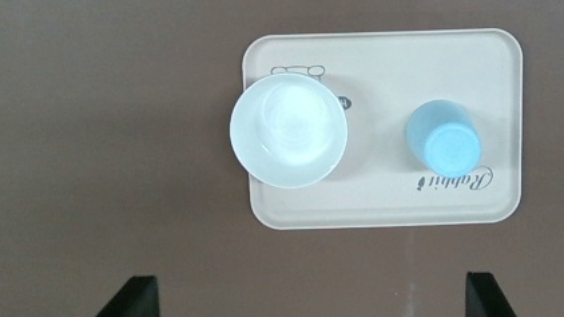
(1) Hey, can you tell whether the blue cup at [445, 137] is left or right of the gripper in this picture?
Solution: right
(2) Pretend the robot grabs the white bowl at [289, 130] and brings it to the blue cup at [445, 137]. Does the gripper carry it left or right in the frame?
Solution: right
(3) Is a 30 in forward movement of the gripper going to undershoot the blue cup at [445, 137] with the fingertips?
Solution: No.
